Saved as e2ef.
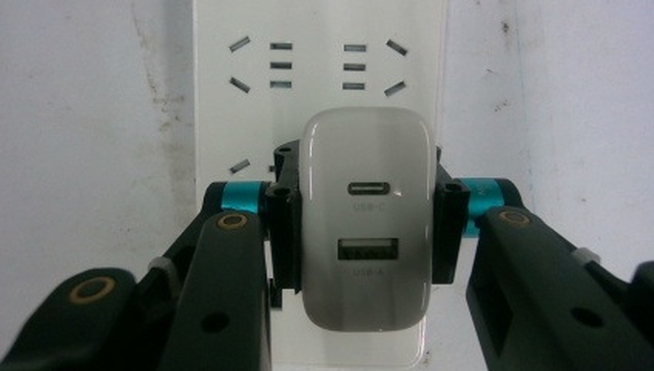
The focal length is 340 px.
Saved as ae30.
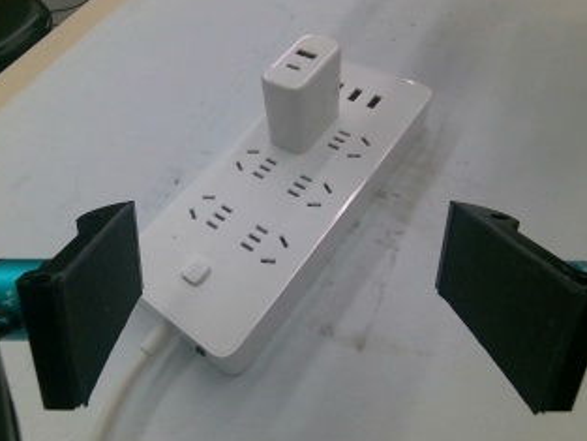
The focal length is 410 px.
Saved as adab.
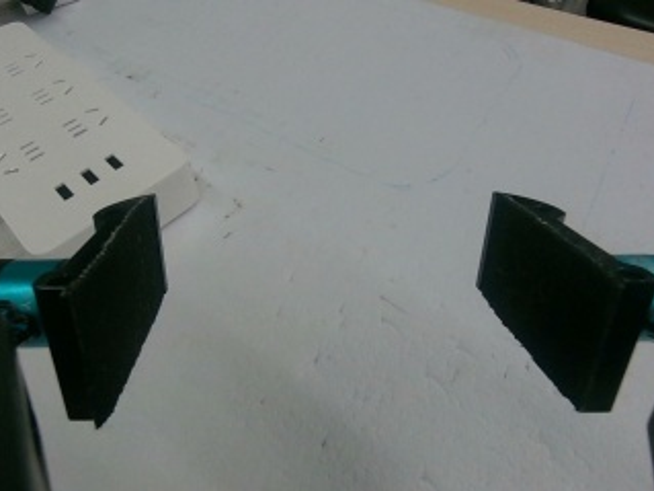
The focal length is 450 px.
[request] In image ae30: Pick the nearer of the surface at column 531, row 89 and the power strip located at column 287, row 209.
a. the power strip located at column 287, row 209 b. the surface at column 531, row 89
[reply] a
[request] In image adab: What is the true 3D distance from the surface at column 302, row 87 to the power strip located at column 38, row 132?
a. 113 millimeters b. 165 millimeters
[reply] b
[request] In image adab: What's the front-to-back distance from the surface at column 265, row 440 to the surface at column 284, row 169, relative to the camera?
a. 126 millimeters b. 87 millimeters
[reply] b
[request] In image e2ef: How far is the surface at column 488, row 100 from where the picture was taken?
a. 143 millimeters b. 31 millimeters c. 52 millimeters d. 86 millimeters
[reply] a
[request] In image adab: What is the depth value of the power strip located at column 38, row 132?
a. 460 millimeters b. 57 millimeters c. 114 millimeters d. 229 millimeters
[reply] d
